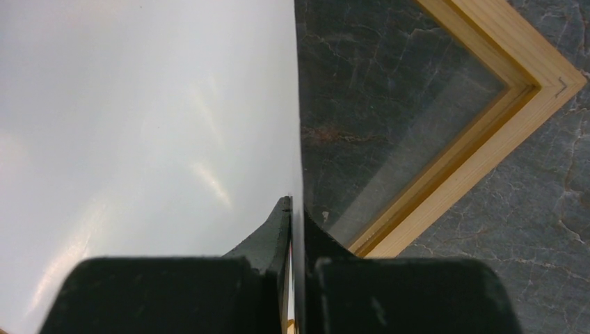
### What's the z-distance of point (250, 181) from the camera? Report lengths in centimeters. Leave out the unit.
20.2

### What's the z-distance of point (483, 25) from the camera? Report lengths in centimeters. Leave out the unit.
14.4

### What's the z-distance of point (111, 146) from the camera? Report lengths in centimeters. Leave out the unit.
20.1

